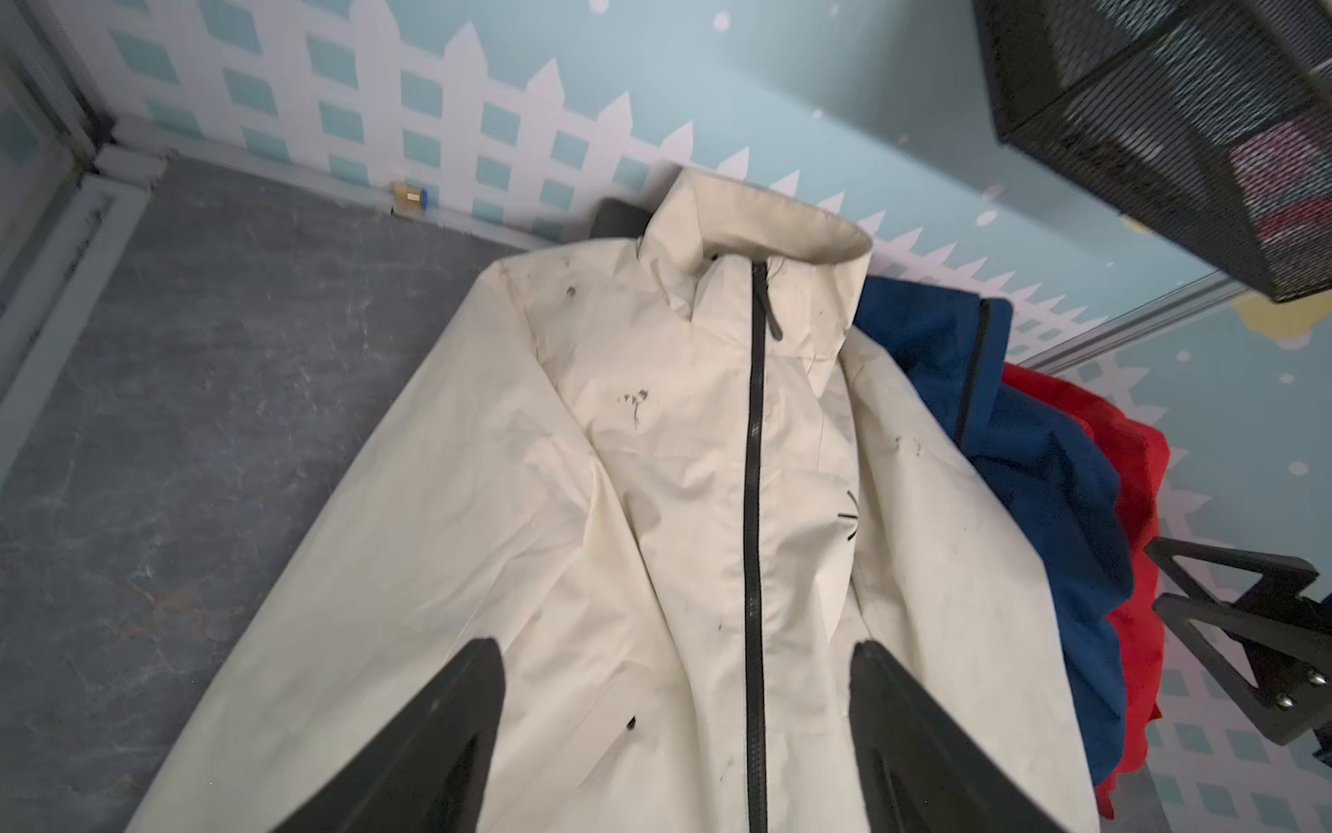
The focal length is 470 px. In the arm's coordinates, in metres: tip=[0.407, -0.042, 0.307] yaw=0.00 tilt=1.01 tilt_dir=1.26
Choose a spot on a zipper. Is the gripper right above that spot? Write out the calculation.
Zipper: at (760, 307)
Spot straight below the gripper: (492, 662)
Gap right in the image ≈ 0.161 m
Gap up in the image ≈ 0.254 m
Image right, in the arm's axes = (cos(yaw), sin(yaw)) = (cos(0.00), sin(0.00)) = (1.000, 0.000)
Image up, in the arm's axes = (-sin(yaw), cos(yaw)) = (0.000, 1.000)
Move = gap right × image right + gap up × image up = 0.161 × (1.000, 0.000) + 0.254 × (0.000, 1.000) = (0.161, 0.254) m
New position = tip + move = (0.407, -0.042) + (0.161, 0.254) = (0.568, 0.212) m
Length of the move = √(0.161² + 0.254²) = 0.301 m
Lined up (within 0.02 m)? 0.301 ≥ 0.02, so no
